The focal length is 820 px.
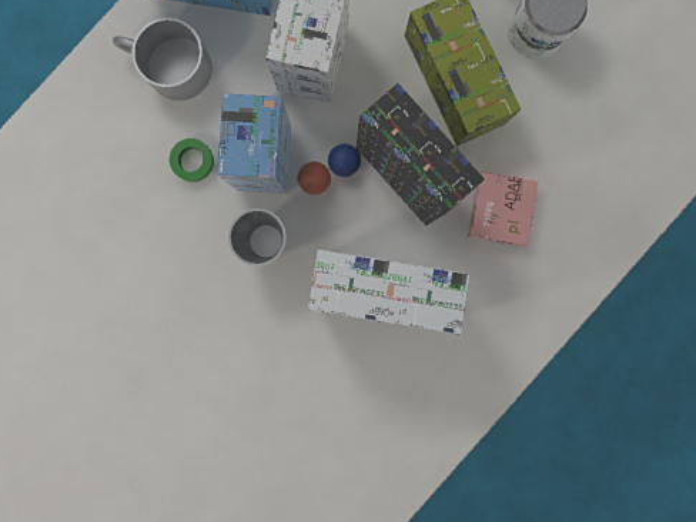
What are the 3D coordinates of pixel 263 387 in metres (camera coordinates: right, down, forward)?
(-0.109, 0.162, 1.053)

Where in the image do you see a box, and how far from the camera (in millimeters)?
(502, 208), 1032 millimeters

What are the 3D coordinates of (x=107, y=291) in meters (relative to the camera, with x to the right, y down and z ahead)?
(-0.312, 0.040, 1.054)

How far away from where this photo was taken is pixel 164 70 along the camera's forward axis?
1056 millimetres

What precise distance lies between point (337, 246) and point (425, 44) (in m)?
0.276

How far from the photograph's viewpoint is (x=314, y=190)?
3.358 ft

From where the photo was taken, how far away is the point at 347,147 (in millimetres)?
1022

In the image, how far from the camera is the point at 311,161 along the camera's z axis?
3.382ft

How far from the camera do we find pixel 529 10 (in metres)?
0.953

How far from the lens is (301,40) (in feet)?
2.948

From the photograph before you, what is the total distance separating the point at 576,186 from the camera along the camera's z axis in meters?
1.060

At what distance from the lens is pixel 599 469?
165.2cm
